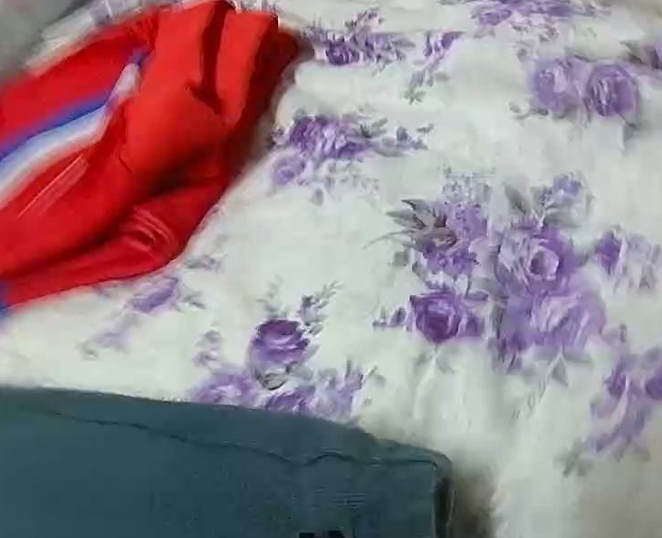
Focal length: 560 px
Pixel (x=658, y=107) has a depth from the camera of 176 mm.
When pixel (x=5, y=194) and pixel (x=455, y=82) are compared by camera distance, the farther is pixel (x=5, y=194).
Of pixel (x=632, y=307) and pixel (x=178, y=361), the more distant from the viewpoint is pixel (x=178, y=361).
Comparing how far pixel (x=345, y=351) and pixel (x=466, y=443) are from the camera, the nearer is pixel (x=466, y=443).
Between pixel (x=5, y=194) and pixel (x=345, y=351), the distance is 221 mm.
